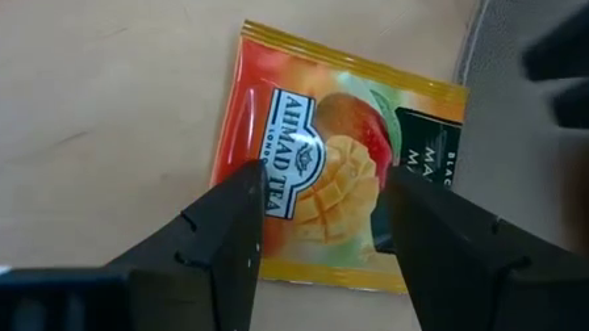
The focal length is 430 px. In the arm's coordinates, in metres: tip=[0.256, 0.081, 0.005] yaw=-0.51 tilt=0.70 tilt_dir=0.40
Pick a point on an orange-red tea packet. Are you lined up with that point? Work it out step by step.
Orange-red tea packet: at (338, 176)
Going straight down, the gripper lands at: (326, 181)
Offset right in the image ≈ 0.004 m
Offset up in the image ≈ 0.001 m
Image right, in the arm's axes = (cos(yaw), sin(yaw)) = (cos(-0.51), sin(-0.51)) = (0.873, -0.488)
Image up, in the arm's axes = (-sin(yaw), cos(yaw)) = (0.488, 0.873)
Move = offset right · image right + offset up · image up = 0.004 · (0.873, -0.488) + 0.001 · (0.488, 0.873) = (0.004, -0.001) m
Target = tip + move = (0.256, 0.081) + (0.004, -0.001) = (0.260, 0.080) m
Length of the move = √(0.004² + (-0.001)²) = 0.004 m
Lined up (within 0.02 m)? 0.004 < 0.02, so yes
